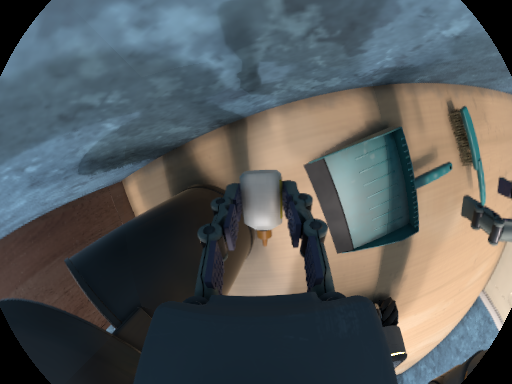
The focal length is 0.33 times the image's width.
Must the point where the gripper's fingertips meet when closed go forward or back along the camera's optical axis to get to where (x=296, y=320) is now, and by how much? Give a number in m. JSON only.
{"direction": "back", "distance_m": 0.102}

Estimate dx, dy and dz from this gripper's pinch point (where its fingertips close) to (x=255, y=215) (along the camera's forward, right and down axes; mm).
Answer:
(9, -5, 11)

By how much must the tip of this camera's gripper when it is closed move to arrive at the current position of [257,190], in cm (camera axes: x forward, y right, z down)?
(0.2, -0.4, -1.1)

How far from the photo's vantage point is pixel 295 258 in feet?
1.344

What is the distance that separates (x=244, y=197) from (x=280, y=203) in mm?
32

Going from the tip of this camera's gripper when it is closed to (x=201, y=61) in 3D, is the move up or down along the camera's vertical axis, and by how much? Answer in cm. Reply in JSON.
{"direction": "up", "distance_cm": 10.2}

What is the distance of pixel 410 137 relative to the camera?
0.248 meters

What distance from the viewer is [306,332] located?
0.110 feet

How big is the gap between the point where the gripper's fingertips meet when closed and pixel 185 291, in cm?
14.8

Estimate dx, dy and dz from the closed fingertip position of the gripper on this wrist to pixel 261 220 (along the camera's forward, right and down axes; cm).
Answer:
(1.0, 0.0, 1.6)

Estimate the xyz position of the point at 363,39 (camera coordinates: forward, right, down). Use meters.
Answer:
(0.082, 0.093, -0.132)

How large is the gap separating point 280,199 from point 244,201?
3.1 centimetres

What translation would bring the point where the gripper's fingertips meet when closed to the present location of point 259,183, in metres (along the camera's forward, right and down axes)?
(-0.001, -0.002, -0.016)

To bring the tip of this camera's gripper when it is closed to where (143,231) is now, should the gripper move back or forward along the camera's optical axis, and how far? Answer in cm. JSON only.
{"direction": "forward", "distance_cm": 5.6}

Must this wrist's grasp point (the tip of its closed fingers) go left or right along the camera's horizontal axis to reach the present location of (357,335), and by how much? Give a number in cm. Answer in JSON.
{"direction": "right", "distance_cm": 2.3}

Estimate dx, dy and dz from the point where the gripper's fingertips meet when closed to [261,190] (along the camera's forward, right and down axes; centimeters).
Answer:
(0.1, 0.0, -1.1)

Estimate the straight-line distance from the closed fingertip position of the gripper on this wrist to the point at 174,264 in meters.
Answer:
0.142

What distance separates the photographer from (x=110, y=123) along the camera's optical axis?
11.0cm

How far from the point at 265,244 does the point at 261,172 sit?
7.4 centimetres

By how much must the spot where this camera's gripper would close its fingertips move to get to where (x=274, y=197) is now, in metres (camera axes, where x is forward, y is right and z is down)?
(0.002, 0.011, -0.005)
